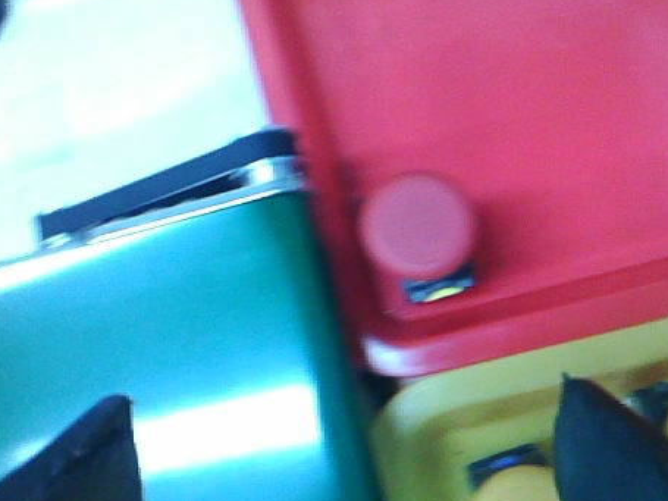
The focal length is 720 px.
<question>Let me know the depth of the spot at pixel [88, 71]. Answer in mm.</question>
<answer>350</answer>
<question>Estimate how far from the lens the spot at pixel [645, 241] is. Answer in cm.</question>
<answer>29.1</answer>
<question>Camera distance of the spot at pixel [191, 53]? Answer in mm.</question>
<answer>343</answer>
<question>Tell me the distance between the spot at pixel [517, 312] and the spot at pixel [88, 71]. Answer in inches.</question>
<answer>9.1</answer>
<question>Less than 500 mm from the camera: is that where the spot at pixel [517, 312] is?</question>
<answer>yes</answer>
